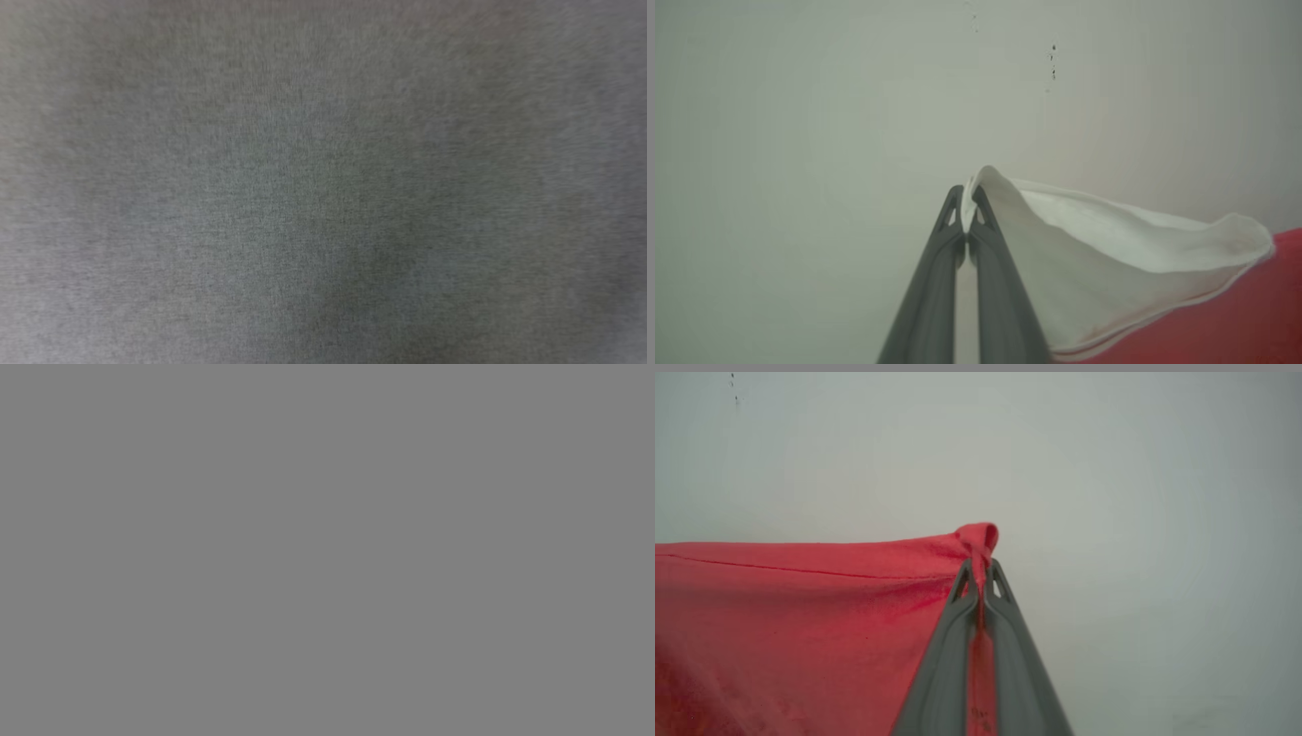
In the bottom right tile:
Question: What's the depth to the spot at (1074,674)?
Answer: 14.1 inches

Question: Does the spot at (844,491) appear deeper in the image than the spot at (1176,515)? True or false?
Answer: True

Question: Estimate the camera's range to the spot at (928,431).
Answer: 11.9 inches

Question: Please report the distance between the lens and the spot at (1154,652).
Answer: 13.2 inches

Question: how far is it the spot at (1154,652) to the spot at (1074,674)
Answer: 4.5 inches

